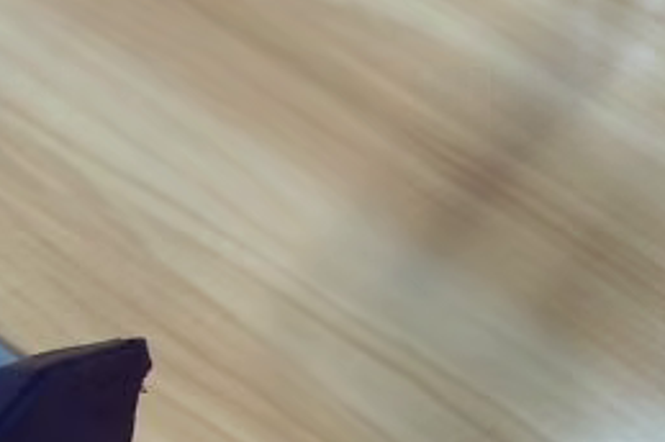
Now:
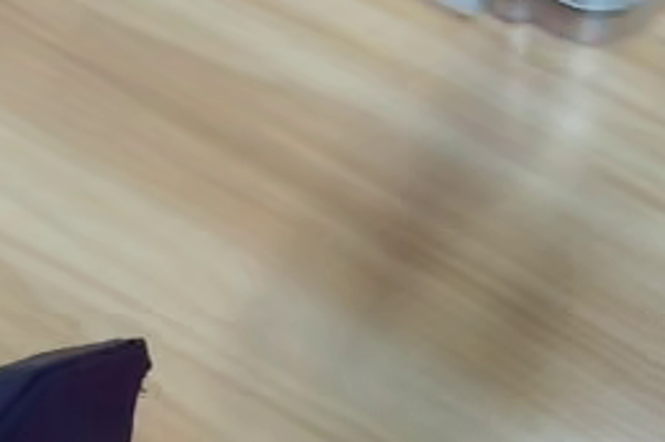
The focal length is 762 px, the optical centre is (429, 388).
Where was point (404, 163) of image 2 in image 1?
[471, 92]
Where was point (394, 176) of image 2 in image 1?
[460, 104]
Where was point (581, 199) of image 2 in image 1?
[646, 133]
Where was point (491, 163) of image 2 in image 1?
[557, 94]
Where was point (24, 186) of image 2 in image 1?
[103, 104]
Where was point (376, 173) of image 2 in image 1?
[442, 101]
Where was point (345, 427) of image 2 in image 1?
[399, 350]
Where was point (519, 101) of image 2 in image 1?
[589, 33]
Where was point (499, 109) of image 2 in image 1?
[568, 40]
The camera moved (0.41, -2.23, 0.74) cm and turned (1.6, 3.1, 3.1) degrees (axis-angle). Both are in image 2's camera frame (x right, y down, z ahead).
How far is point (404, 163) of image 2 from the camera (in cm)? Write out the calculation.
Same point in image 1: (471, 92)
Lens distortion: small
Without the rotation = (471, 92) rotated by (-1.6, -3.1, -3.1) degrees = (414, 116)
Parallax in y = 116 - 163 = -47 px
Pixels from centre = 116 - 388 = -272 px
Depth = (focal length × move down - pixels from centre × move ahead) / parallax = (762 × (-2.23) - (-272) × 0.74) / (-47) = (-1699.26 - (-201.28)) / (-47) = -1497.98 / (-47) = 31.9 cm
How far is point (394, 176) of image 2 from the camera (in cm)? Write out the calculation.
Same point in image 1: (460, 104)
Lens distortion: small
Without the rotation = (460, 104) rotated by (-1.6, -3.1, -3.1) degrees = (404, 128)
Parallax in y = 128 - 176 = -48 px
Pixels from centre = 128 - 388 = -260 px
Depth = (focal length × move down - pixels from centre × move ahead) / parallax = (762 × (-2.23) - (-260) × 0.74) / (-48) = (-1699.26 - (-192.4)) / (-48) = -1506.86 / (-48) = 31.4 cm
